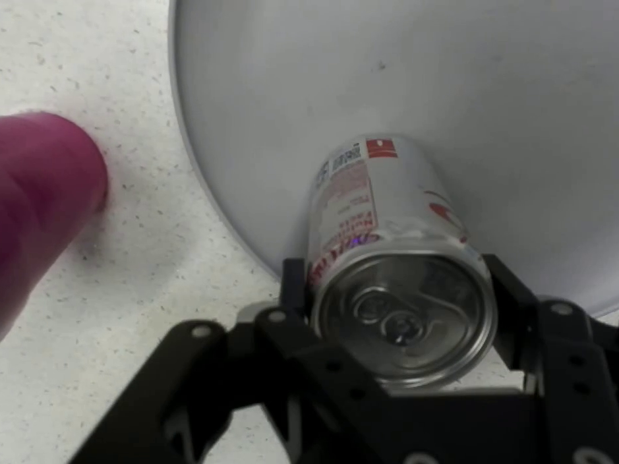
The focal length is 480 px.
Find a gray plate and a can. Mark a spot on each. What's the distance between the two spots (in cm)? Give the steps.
Gray plate: pixel (553, 94), depth ≈ 20.8 cm
Can: pixel (404, 307), depth ≈ 14.7 cm
Offset across the image ≈ 11.3 cm
Depth offset = 20.8 - 14.7 = 6.1 cm
Distance = √(offset across the image² + depth offset²) = √(11.3² + 6.1²) = 12.8 cm
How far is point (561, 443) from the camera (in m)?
0.07
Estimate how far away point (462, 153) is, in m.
0.22
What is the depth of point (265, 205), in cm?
23.6
